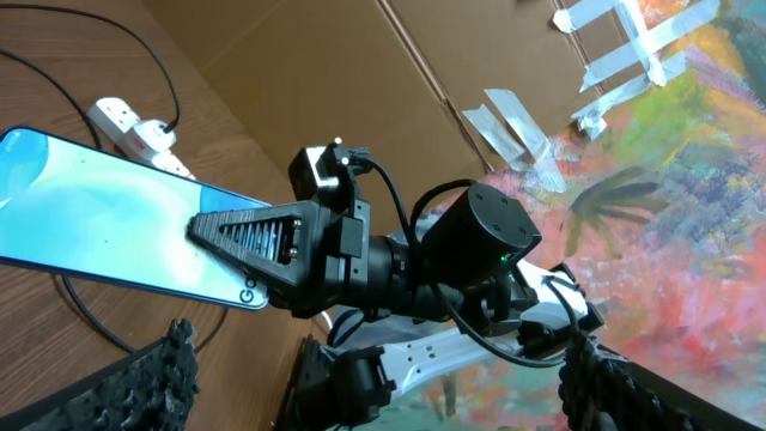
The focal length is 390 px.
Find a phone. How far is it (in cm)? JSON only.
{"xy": [97, 210], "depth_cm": 21.4}
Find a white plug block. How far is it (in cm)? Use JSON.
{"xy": [113, 115], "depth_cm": 55.0}
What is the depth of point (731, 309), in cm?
116.1
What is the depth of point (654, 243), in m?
1.08
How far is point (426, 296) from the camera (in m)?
0.30
